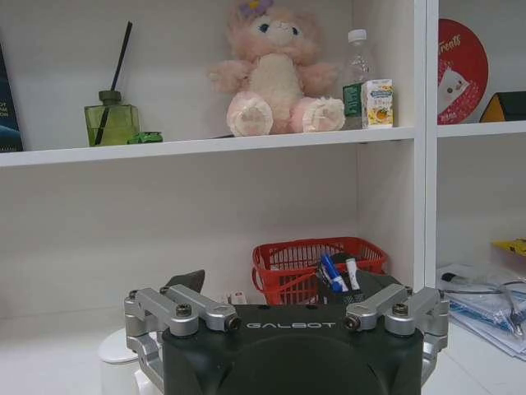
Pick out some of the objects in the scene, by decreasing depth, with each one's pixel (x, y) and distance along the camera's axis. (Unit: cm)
green glass diffuser bottle: [112, 123], 63.7 cm
pink plush toy: [279, 85], 57.3 cm
clear plastic bottle: [358, 69], 56.8 cm
clear plastic bag: [496, 298], 56.6 cm
red plastic basket: [284, 272], 56.6 cm
green toy car: [140, 137], 52.9 cm
small juice carton: [377, 95], 52.2 cm
blue marker: [338, 285], 48.2 cm

